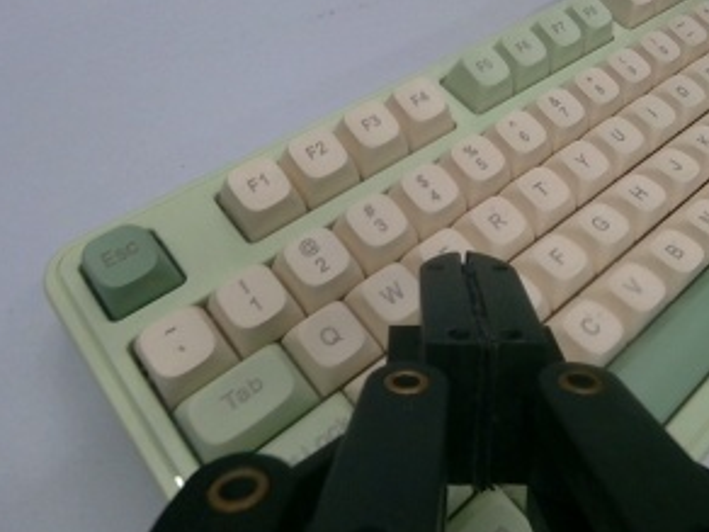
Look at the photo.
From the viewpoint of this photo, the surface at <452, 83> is 18 centimeters away.
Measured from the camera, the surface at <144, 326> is 13 centimeters away.
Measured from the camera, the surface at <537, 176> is 15 centimeters away.
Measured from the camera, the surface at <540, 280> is 13 centimeters away.
